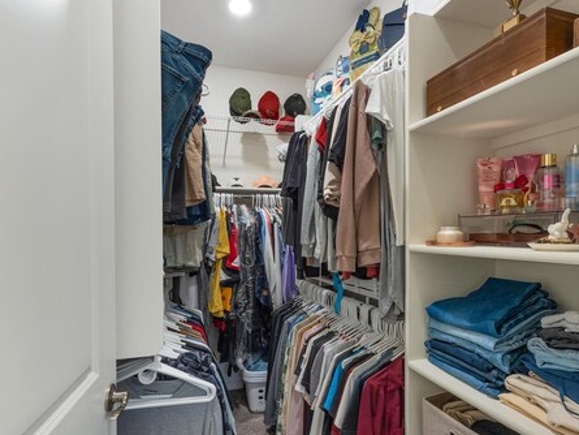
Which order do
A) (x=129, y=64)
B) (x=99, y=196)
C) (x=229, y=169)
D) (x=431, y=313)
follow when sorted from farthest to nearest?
(x=229, y=169) → (x=431, y=313) → (x=129, y=64) → (x=99, y=196)

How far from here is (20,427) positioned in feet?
1.33

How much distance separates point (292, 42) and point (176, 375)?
246 centimetres

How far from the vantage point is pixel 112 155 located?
2.62 ft

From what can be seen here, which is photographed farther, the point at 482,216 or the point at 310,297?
the point at 310,297

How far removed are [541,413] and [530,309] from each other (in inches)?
11.4

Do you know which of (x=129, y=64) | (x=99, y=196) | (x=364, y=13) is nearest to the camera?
(x=99, y=196)

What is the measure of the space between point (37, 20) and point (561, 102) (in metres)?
1.16

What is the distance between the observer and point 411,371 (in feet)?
3.65

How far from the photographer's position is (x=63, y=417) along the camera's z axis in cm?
52

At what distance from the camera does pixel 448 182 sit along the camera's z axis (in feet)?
3.88

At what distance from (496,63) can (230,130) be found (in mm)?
2255

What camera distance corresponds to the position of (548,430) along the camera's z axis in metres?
0.73

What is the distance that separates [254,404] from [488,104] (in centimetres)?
239

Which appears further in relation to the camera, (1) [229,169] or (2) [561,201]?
(1) [229,169]

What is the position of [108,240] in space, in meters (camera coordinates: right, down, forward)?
(-0.45, 0.06, 0.77)

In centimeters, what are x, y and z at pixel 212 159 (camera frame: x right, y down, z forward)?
(-69, -50, 287)

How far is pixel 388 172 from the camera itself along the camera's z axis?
4.02 ft

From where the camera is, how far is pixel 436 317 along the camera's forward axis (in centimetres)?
107

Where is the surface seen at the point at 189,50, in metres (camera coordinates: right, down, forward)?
(-0.35, -0.56, 1.13)

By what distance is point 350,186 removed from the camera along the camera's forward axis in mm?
1286

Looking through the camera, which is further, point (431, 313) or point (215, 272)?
point (215, 272)

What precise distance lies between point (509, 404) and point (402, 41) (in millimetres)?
1287
